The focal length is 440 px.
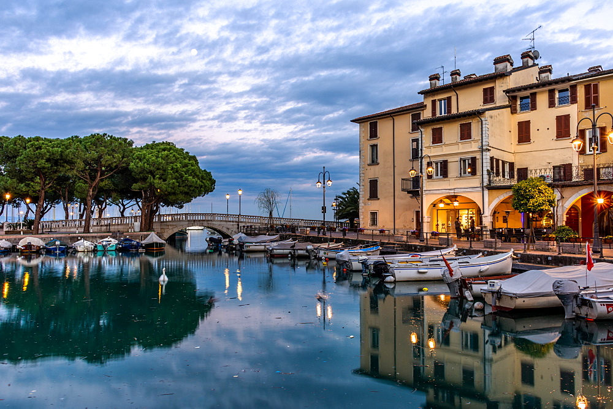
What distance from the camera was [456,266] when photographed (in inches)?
757

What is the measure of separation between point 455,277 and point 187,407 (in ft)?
42.8

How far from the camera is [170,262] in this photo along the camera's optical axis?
3697cm

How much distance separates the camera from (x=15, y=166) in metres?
46.2

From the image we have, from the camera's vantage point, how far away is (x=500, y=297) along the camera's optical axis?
631 inches

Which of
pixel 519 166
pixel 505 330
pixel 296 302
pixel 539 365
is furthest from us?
pixel 519 166

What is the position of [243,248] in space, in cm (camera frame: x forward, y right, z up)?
(4888, -704, -498)

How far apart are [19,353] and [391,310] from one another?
12.3 metres

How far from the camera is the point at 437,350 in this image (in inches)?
461

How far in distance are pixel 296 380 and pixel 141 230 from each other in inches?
2052

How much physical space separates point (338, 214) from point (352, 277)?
27.2m

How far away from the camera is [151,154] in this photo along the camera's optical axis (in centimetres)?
5306

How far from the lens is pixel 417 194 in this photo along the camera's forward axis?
38.3 meters

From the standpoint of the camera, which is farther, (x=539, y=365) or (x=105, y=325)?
(x=105, y=325)

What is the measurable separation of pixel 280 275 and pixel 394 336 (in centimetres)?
1573

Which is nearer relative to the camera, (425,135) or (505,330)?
(505,330)

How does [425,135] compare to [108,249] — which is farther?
[108,249]

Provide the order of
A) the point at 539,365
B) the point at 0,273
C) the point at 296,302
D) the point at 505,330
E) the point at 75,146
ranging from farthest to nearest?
the point at 75,146 > the point at 0,273 > the point at 296,302 > the point at 505,330 > the point at 539,365

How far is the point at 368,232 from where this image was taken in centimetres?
4384

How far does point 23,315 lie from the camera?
53.9 feet

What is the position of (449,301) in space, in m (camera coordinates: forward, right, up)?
(18.64, 6.09, -4.15)

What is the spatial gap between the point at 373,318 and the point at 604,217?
981 inches

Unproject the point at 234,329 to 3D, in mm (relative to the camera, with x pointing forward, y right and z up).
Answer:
(14117, -2330, -4036)
